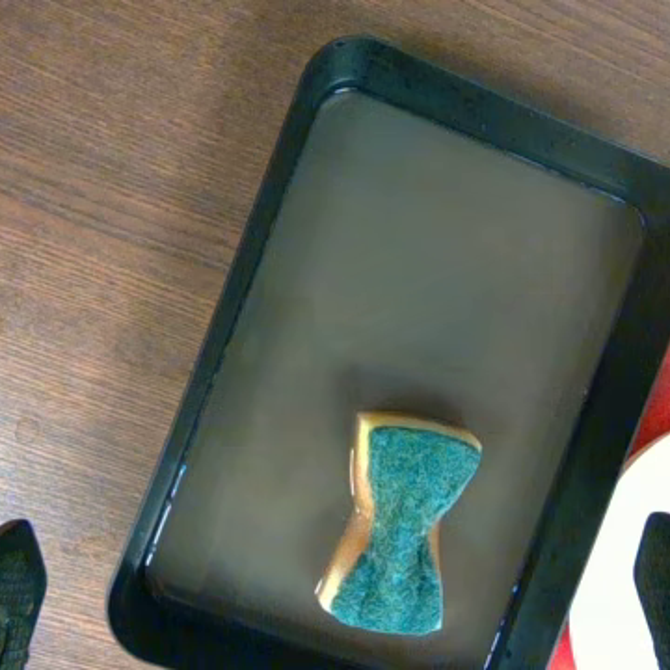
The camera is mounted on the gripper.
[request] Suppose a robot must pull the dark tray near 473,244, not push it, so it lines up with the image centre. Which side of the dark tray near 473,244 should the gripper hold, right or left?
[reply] left
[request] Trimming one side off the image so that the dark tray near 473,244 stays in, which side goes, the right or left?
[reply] left
